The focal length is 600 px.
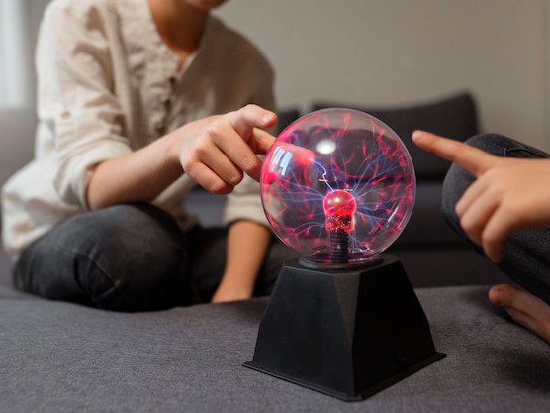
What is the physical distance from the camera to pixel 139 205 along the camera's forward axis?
110 centimetres

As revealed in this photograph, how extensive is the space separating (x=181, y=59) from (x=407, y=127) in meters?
1.53

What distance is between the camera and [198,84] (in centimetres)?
133

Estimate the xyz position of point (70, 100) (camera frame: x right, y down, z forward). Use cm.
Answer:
(-39, -20, 116)

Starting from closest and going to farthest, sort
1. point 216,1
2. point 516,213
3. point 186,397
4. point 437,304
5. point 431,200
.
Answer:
point 516,213 → point 186,397 → point 437,304 → point 216,1 → point 431,200

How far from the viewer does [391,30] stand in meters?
3.00

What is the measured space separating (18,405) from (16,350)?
19 centimetres

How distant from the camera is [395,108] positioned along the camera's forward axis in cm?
273

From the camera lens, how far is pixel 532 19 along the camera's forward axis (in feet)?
9.74

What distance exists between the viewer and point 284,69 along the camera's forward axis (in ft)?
9.91

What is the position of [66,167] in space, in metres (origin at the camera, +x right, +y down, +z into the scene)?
(-0.38, -0.07, 1.11)

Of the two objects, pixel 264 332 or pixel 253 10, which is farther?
pixel 253 10

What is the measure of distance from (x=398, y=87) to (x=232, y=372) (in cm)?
255

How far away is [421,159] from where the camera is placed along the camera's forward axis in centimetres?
262

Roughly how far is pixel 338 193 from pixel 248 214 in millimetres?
660

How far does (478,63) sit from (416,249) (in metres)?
1.42

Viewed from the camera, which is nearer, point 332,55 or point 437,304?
point 437,304

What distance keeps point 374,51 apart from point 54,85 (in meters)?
2.13

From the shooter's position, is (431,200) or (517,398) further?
(431,200)

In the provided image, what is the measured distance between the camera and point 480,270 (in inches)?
60.2

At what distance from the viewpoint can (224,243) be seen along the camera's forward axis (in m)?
1.35

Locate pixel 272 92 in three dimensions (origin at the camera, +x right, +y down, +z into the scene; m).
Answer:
(-0.01, -0.28, 1.46)

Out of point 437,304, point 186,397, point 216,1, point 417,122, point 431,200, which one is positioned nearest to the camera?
point 186,397
